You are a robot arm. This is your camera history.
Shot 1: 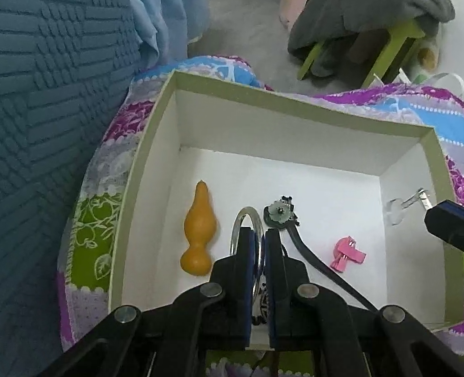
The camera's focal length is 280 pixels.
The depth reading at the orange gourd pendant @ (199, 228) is 0.240m.
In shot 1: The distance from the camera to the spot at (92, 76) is 0.206m.
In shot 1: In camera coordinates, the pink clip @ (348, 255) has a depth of 0.255m.
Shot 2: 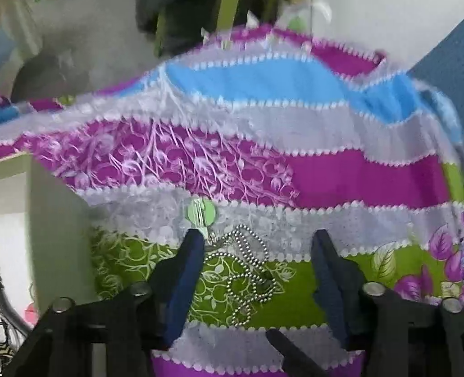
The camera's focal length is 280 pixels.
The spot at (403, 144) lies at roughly 0.314m from the camera.
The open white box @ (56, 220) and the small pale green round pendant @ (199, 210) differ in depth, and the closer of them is the open white box.
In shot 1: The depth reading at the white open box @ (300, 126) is 0.227m.
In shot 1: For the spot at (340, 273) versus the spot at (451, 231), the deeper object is the spot at (340, 273).
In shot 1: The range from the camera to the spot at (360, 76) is 1.010m.
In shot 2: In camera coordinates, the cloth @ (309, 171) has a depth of 0.281m.
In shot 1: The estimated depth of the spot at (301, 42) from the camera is 0.842m.
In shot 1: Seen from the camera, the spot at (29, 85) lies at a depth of 0.134m.
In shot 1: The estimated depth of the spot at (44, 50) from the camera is 0.138m.
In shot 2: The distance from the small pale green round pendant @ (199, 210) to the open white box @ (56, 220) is 0.120m.
